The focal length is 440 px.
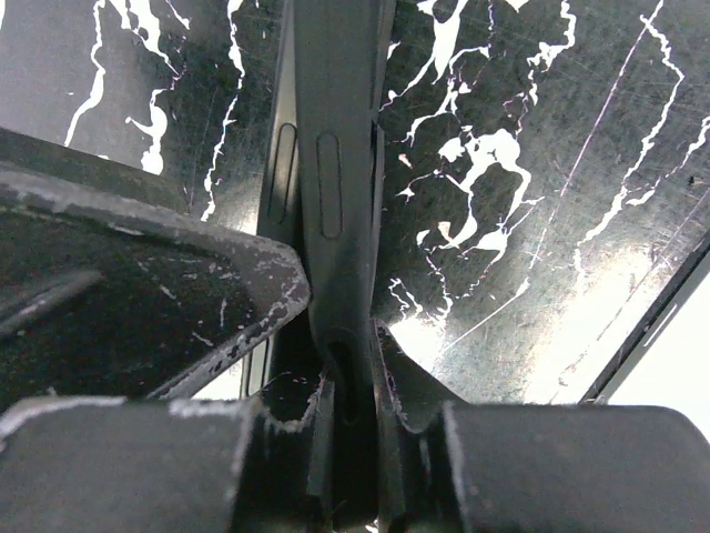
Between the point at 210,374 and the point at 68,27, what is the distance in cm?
15.0

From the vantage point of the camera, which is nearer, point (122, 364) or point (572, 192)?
point (122, 364)

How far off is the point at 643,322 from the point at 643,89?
0.247ft

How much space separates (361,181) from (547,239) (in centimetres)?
9.4

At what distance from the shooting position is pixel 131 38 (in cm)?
14.7

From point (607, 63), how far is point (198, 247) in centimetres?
12.6

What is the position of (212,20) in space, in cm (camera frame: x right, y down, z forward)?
(-4.8, -8.2, 14.0)

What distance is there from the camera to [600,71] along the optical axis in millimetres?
125

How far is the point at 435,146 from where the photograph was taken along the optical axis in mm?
141

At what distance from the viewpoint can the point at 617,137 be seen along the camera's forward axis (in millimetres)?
130

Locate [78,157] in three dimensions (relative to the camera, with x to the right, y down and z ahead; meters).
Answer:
(-0.077, -0.031, 0.117)

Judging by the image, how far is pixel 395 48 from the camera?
0.133 metres

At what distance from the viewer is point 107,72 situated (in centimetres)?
15.3

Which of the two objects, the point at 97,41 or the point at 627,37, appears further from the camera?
the point at 97,41

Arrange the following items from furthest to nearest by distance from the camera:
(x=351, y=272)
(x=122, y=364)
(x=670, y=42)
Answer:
(x=670, y=42), (x=351, y=272), (x=122, y=364)

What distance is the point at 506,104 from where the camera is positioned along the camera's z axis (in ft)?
0.436

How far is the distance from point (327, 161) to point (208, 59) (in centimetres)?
10.1

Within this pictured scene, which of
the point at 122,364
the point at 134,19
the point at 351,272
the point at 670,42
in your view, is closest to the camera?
the point at 122,364

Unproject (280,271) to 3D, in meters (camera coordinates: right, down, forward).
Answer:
(-0.014, 0.000, 0.076)

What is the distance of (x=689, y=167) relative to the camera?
0.129 meters

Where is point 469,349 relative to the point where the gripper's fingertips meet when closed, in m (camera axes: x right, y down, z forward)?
(0.043, 0.010, 0.014)

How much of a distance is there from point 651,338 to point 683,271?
0.024 meters

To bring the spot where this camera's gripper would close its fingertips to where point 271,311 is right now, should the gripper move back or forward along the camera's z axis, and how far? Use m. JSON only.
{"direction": "back", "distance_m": 0.073}

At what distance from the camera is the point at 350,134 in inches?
2.77

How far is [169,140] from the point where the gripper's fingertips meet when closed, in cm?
9.5

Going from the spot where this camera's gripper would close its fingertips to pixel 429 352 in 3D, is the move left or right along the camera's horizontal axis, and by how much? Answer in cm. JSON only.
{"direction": "right", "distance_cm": 2.9}
